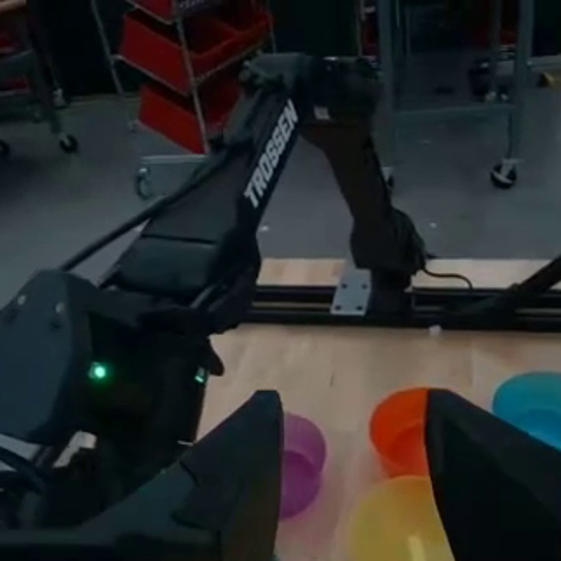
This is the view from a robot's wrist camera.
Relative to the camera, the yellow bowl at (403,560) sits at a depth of 0.50 meters.
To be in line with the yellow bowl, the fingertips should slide 0.07 meters right.
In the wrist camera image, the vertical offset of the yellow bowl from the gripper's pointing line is 0.32 meters down.
